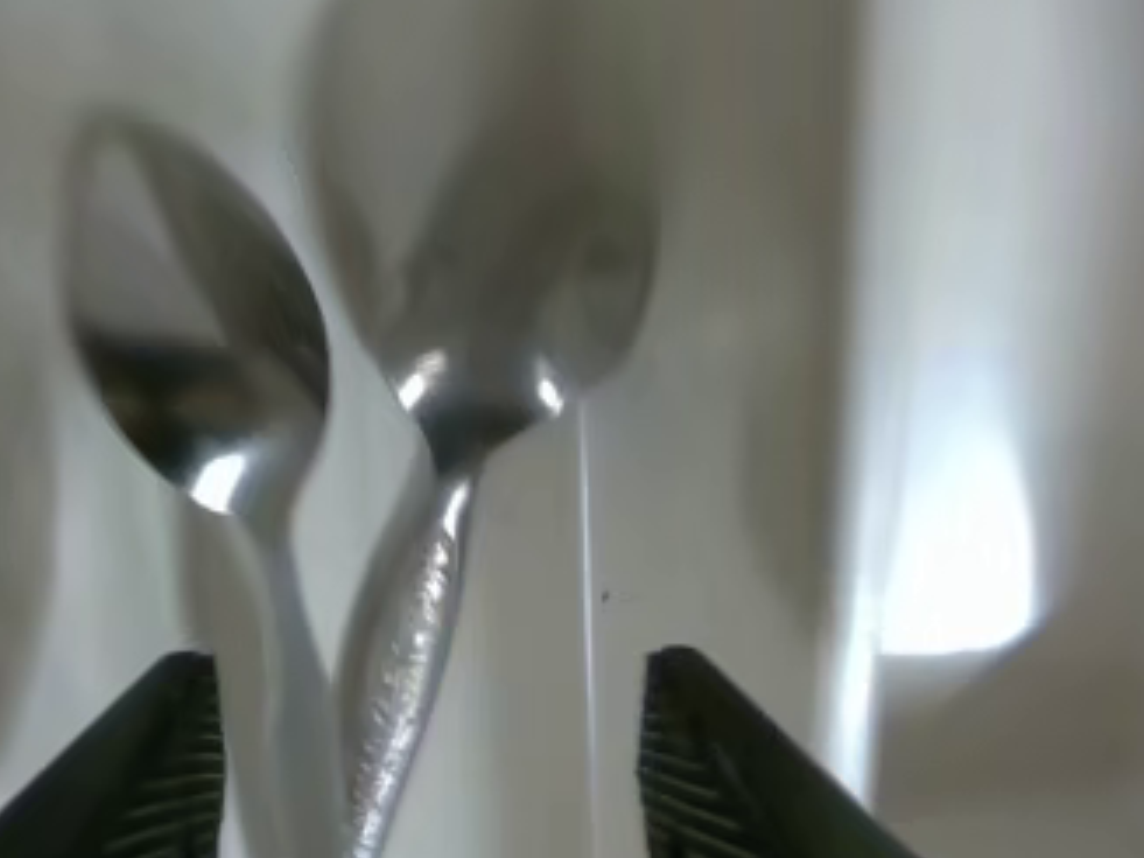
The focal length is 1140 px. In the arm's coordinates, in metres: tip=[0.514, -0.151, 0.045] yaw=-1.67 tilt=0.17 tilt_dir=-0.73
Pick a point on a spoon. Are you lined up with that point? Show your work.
Spoon: pixel (201, 337)
Where the gripper would land: (396, 459)
Gap right in the picture ~ -0.023 m
Gap up in the picture ~ 0.017 m
Picture right, in the arm's axes = (cos(yaw), sin(yaw)) = (cos(-1.67), sin(-1.67)) = (-0.099, -0.995)
Picture up, in the arm's axes = (-sin(yaw), cos(yaw)) = (0.995, -0.099)
Move = gap right * picture right + gap up * picture up = -0.023 * (-0.099, -0.995) + 0.017 * (0.995, -0.099) = (0.019, 0.021) m
Goal = tip + move = (0.514, -0.151) + (0.019, 0.021) = (0.533, -0.130) m
Length of the move = sqrt(0.019**2 + 0.021**2) = 0.028 m
Lined up (within 0.02 m)? 0.028 >= 0.02, so no
